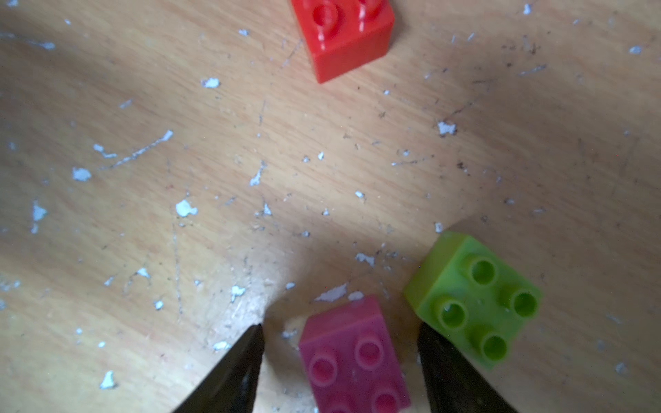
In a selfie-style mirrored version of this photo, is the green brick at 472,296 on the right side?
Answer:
no
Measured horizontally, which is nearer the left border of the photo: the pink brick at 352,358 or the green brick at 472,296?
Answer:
the pink brick
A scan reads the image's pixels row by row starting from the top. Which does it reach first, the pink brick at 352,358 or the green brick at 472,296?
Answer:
the green brick
